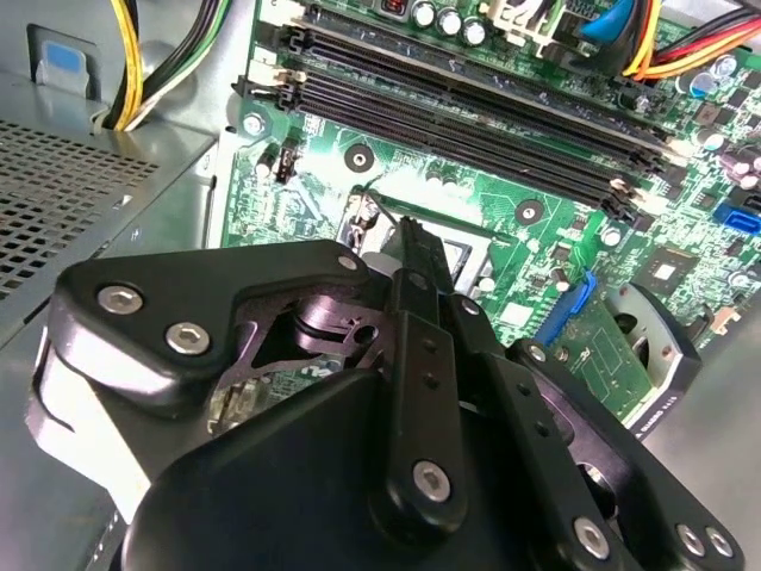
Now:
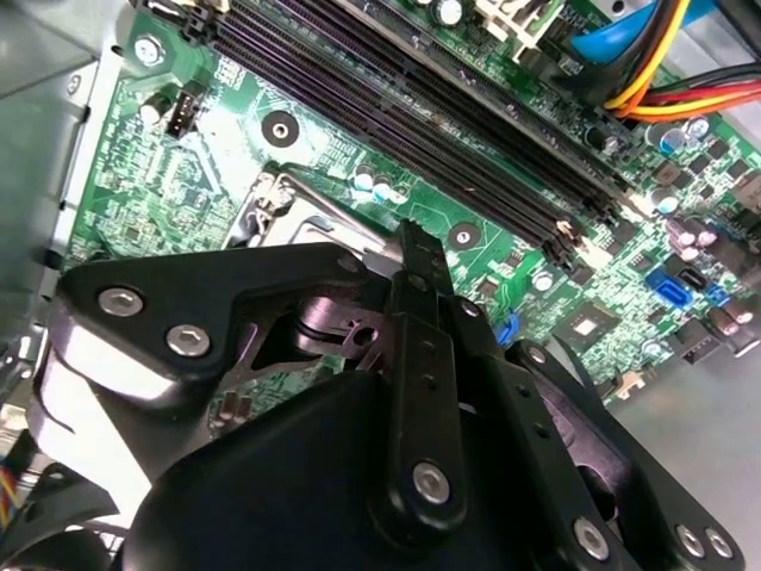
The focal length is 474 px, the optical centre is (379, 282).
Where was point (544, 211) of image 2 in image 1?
[596, 174]
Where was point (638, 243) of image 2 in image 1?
[697, 183]
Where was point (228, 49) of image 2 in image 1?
[309, 107]
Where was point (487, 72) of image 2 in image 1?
[518, 70]
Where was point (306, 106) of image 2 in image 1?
[376, 135]
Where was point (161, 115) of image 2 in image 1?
[270, 169]
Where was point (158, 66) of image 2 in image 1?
[262, 133]
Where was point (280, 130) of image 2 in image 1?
[359, 159]
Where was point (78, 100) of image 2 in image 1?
[208, 173]
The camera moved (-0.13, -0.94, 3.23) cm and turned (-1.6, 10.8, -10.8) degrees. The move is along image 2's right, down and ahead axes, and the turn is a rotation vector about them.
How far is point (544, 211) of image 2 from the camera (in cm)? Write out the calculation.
Match in image 1: (596, 174)
Lens distortion: small
Corrected for the turn = (596, 174) rotated by (1.6, -10.8, 10.8) degrees = (513, 200)
Shift in x = 513 - 544 = -31 px
Pixels from centre = 513 - 379 = 134 px
Depth = (focal length · move right - pixels from centre · move ahead) / shift = (474 · (-0.13) - 134 · 3.23) / (-31) = (-61.62 - 432.82) / (-31) = -494.44 / (-31) = 15.9 cm
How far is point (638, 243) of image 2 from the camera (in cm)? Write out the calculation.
Match in image 1: (697, 183)
Lens distortion: small
Corrected for the turn = (697, 183) rotated by (1.6, -10.8, 10.8) degrees = (594, 228)
Shift in x = 594 - 638 = -44 px
Pixels from centre = 594 - 379 = 215 px
Depth = (focal length · move right - pixels from centre · move ahead) / shift = (474 · (-0.13) - 215 · 3.23) / (-44) = (-61.62 - 694.45) / (-44) = -756.07 / (-44) = 17.2 cm
